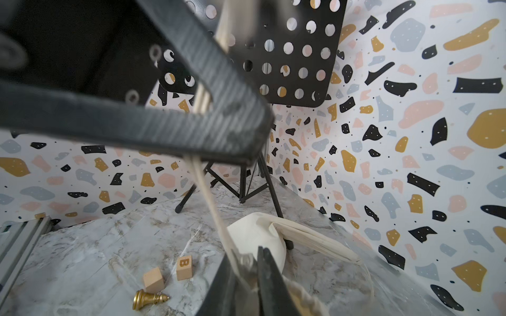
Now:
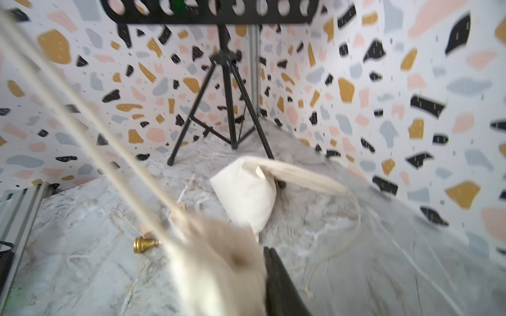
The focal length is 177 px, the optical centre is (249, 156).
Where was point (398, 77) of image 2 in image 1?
[394, 157]
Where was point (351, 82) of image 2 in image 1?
[353, 155]
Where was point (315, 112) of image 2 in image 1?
[319, 176]
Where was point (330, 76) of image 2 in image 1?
[333, 147]
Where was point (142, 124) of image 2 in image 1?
[157, 169]
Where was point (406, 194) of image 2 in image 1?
[414, 269]
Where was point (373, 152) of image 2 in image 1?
[377, 220]
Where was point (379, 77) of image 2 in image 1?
[378, 155]
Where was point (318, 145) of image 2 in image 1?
[322, 207]
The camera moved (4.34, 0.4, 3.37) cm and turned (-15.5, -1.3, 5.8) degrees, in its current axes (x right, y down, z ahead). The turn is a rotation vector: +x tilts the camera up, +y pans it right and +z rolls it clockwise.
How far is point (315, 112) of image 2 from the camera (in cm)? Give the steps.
Match in image 1: (319, 176)
Lens distortion: small
With the camera's turn undone = (319, 176) rotated by (15.5, 1.3, -5.8) degrees = (324, 120)
Shift in x = 324 - 315 = 9 px, too small to triangulate
Estimated depth ≈ 53.9 cm
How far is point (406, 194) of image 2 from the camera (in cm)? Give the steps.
Match in image 1: (414, 269)
Lens distortion: small, but non-square pixels can throw off triangulation
Estimated depth ≈ 40.2 cm
